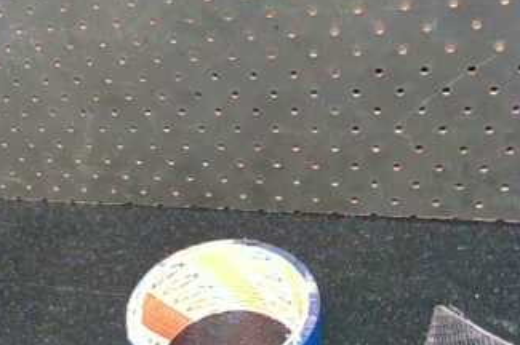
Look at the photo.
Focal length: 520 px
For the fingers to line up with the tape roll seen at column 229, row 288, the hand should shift 1.3 cm to the right.
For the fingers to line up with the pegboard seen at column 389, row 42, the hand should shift 10.3 cm to the right.
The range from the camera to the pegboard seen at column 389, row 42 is 30.6 cm.
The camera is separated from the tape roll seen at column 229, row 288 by 28.8 cm.
